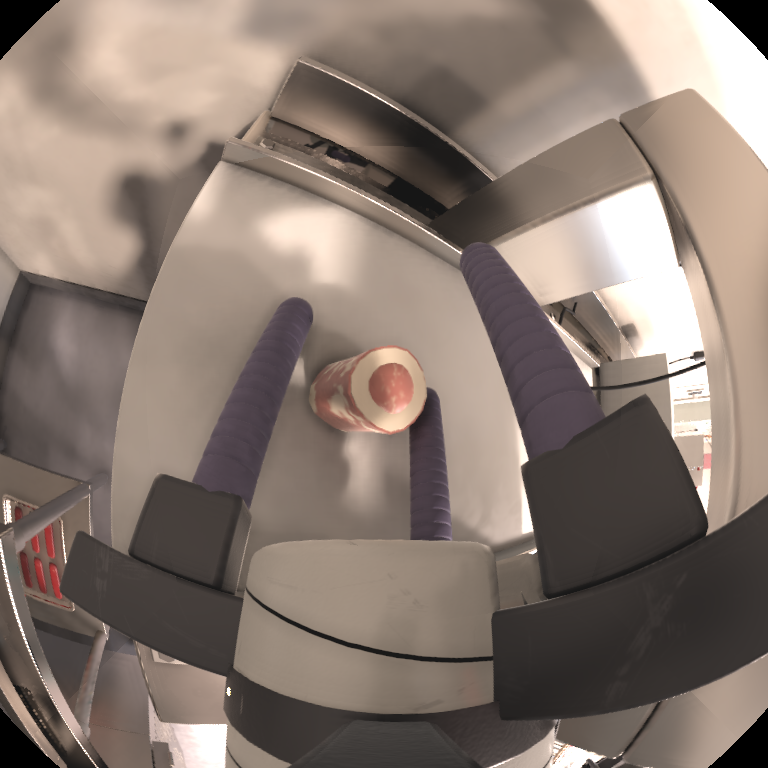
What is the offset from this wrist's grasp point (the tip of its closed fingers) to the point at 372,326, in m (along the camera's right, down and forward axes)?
(-0.014, -0.005, 0.036)

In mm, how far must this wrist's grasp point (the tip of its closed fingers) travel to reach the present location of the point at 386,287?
56

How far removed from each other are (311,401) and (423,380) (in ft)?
0.181

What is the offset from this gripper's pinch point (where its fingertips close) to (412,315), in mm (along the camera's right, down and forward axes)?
(12, -16, 55)

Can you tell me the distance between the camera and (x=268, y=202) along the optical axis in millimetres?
143

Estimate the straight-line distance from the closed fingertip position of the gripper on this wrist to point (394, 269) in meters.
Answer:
0.069

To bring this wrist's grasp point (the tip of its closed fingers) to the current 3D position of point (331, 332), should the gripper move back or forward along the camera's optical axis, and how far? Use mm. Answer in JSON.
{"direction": "forward", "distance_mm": 21}

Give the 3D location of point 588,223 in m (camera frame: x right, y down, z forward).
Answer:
(0.145, -0.114, 0.159)

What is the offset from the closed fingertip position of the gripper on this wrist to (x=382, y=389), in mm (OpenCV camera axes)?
(-8, 30, -16)

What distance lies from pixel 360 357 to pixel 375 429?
0.030 m

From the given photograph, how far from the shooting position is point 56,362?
0.599 meters

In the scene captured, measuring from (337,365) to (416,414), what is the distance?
0.043 meters

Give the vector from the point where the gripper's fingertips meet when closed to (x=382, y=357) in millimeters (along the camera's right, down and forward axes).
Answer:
(-8, 17, -13)

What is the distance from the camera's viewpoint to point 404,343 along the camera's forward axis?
18.6 cm

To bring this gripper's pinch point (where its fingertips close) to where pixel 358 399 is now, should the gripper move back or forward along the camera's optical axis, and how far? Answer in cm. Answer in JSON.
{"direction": "back", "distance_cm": 2.2}

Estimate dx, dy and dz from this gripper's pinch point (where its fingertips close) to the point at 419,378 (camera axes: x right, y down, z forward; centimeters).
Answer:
(0.9, 2.6, -0.3)

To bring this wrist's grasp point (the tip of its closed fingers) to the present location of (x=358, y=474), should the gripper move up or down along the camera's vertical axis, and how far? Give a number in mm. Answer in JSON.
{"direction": "down", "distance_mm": 77}

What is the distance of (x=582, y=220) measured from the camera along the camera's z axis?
0.521ft

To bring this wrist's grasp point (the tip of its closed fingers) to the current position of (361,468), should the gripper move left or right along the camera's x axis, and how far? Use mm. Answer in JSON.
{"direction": "left", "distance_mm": 19}

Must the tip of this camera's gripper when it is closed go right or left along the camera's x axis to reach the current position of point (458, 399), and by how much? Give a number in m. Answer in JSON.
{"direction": "right", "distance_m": 0.045}
